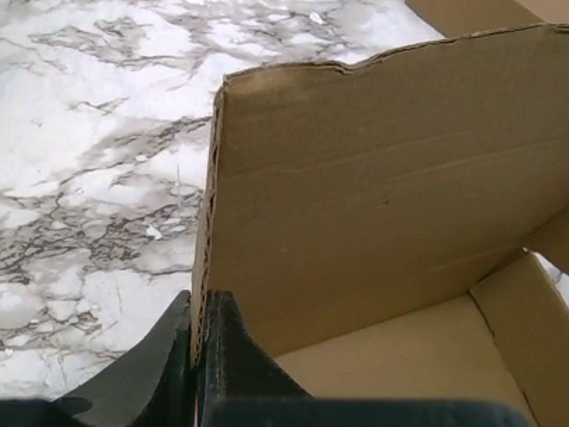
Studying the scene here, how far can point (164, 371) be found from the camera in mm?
87

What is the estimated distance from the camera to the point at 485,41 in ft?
0.42

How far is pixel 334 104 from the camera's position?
12.2 centimetres

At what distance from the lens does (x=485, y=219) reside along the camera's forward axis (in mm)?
214

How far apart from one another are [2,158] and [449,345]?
0.26m

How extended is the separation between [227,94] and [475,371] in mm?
229

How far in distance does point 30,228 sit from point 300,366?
0.15 metres

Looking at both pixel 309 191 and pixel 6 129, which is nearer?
pixel 309 191

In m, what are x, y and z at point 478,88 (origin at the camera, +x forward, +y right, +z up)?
(0.141, 0.047, 0.030)

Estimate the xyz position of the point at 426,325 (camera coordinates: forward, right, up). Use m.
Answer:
(0.288, 0.073, -0.058)

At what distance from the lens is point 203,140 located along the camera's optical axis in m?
0.32

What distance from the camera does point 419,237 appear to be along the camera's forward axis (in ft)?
0.67

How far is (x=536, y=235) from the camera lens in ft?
0.82

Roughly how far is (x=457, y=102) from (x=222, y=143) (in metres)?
0.06

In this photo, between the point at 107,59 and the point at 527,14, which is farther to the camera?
the point at 527,14

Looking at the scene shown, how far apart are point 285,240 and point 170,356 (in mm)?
74

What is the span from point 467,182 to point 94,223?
0.609 ft

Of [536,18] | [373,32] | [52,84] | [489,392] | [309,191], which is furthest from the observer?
[373,32]

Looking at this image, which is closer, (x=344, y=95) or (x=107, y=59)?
(x=344, y=95)

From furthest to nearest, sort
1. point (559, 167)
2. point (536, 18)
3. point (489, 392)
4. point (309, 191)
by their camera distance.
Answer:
1. point (536, 18)
2. point (489, 392)
3. point (559, 167)
4. point (309, 191)

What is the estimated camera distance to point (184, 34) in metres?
0.36

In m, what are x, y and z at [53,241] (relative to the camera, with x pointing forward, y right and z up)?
(0.269, -0.117, -0.014)

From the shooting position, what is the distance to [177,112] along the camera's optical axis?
1.072 feet
